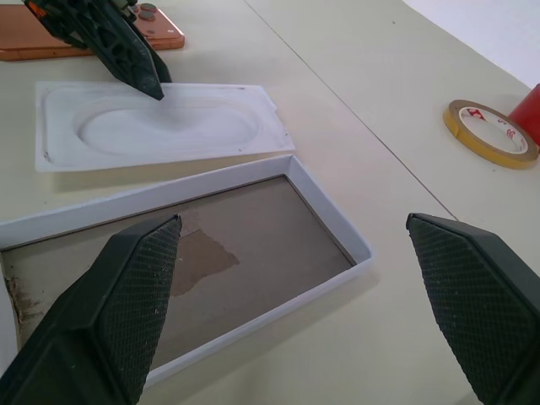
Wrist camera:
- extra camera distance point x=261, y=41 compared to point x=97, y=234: 8.3 in
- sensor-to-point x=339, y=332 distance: 6.8 in
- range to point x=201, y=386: 5.6 in
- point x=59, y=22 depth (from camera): 8.9 in
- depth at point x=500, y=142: 13.9 in
